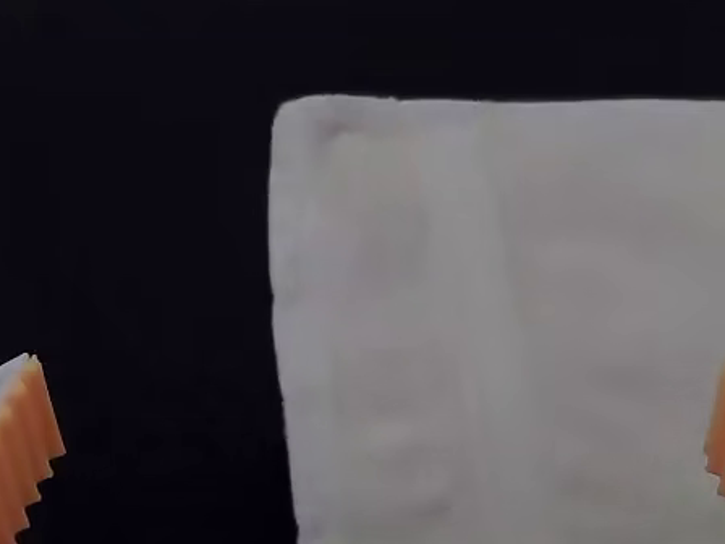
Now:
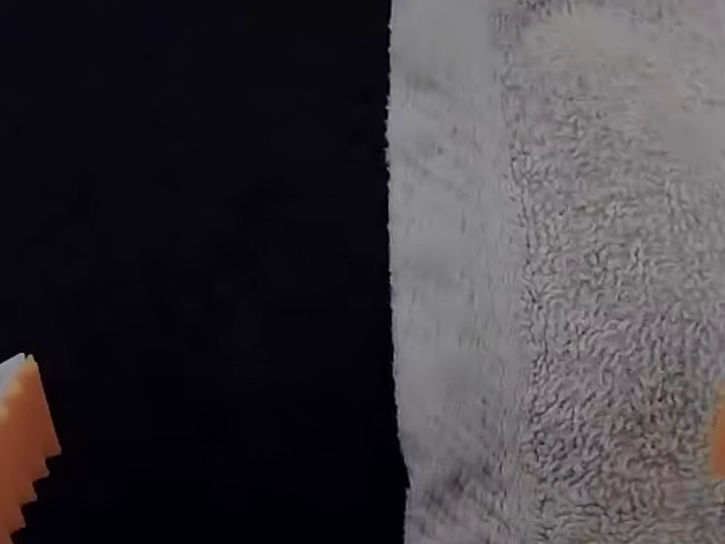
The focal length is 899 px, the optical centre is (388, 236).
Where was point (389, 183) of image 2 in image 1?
[270, 206]
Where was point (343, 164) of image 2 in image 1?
[253, 199]
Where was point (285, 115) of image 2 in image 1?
[230, 182]
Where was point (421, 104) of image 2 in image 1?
[283, 177]
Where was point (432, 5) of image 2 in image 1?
[289, 138]
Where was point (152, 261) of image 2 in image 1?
[181, 234]
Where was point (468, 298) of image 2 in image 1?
[300, 244]
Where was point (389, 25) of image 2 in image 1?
[271, 146]
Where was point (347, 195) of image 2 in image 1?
[255, 210]
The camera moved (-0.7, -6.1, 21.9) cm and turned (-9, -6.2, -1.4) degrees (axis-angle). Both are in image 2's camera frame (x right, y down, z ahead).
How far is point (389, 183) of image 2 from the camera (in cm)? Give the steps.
Same point in image 1: (270, 206)
Lens distortion: small
With the camera's turn undone = (270, 206) rotated by (9, 6.2, 1.4) degrees = (369, 62)
Disparity in y = 62 - 183 = -121 px
Pixels from centre = 62 - 236 = -174 px
Depth = (focal length * move down - pixels from centre * move ahead) / disparity = (899 * (-6.1) - (-174) * 21.9) / (-121) = (-5483.9 - (-3810.6)) / (-121) = -1673.3 / (-121) = 13.8 cm
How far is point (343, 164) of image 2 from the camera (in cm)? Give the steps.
Same point in image 1: (253, 199)
Lens distortion: small
With the camera's turn undone = (253, 199) rotated by (9, 6.2, 1.4) degrees = (353, 54)
Disparity in y = 54 - 164 = -110 px
Pixels from centre = 54 - 236 = -182 px
Depth = (focal length * move down - pixels from centre * move ahead) / disparity = (899 * (-6.1) - (-182) * 21.9) / (-110) = (-5483.9 - (-3985.8)) / (-110) = -1498.1 / (-110) = 13.6 cm
